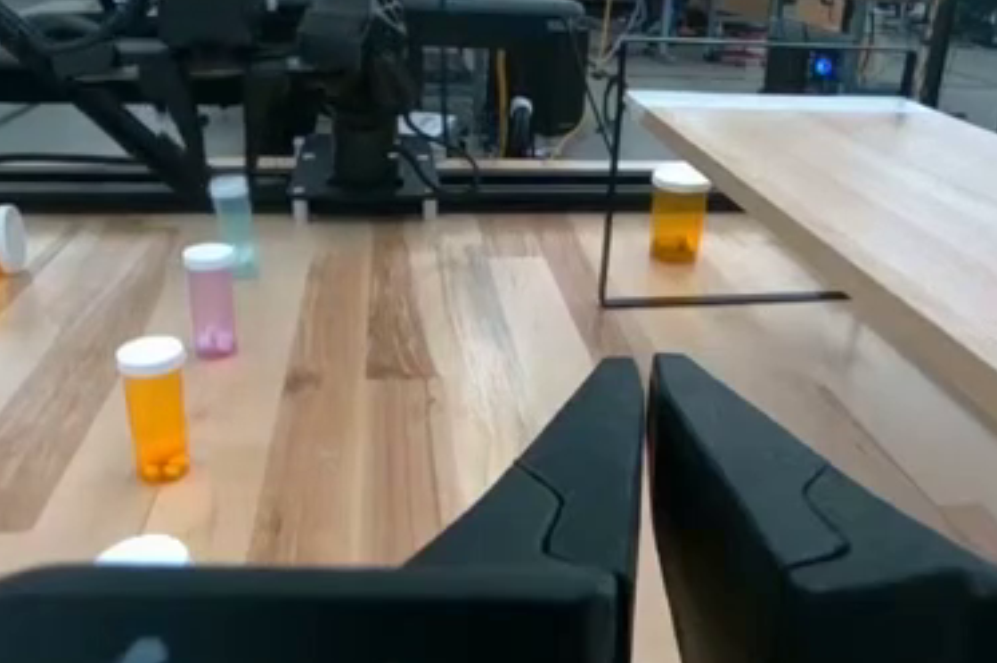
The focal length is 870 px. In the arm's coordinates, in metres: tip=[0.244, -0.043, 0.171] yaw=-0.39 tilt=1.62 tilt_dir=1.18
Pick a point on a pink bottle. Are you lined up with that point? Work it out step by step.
Pink bottle: pixel (212, 257)
Going straight down, the gripper lands: below the picture
Error right in the picture ≈ -0.198 m
Error up in the picture ≈ 0.347 m
Picture right, in the arm's axes = (cos(yaw), sin(yaw)) = (cos(-0.39), sin(-0.39)) = (0.925, -0.380)
Picture up, in the arm's axes = (-sin(yaw), cos(yaw)) = (0.380, 0.925)
Move = error right · picture right + error up · picture up = -0.198 · (0.925, -0.380) + 0.347 · (0.380, 0.925) = (-0.051, 0.396) m
Goal = tip + move = (0.244, -0.043) + (-0.051, 0.396) = (0.193, 0.353) m
Distance to move = √((-0.051)² + 0.396²) = 0.399 m
Lined up (within 0.02 m)? 0.399 ≥ 0.02, so no
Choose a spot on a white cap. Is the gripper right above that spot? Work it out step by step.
White cap: pixel (153, 356)
Going straight down, the gripper lands: below the picture
Error right in the picture ≈ -0.180 m
Error up in the picture ≈ 0.235 m
Picture right, in the arm's axes = (cos(yaw), sin(yaw)) = (cos(-0.39), sin(-0.39)) = (0.925, -0.380)
Picture up, in the arm's axes = (-sin(yaw), cos(yaw)) = (0.380, 0.925)
Move = error right · picture right + error up · picture up = -0.180 · (0.925, -0.380) + 0.235 · (0.380, 0.925) = (-0.077, 0.286) m
Goal = tip + move = (0.244, -0.043) + (-0.077, 0.286) = (0.167, 0.243) m
Distance to move = √((-0.077)² + 0.286²) = 0.296 m
Lined up (within 0.02 m)? 0.296 ≥ 0.02, so no
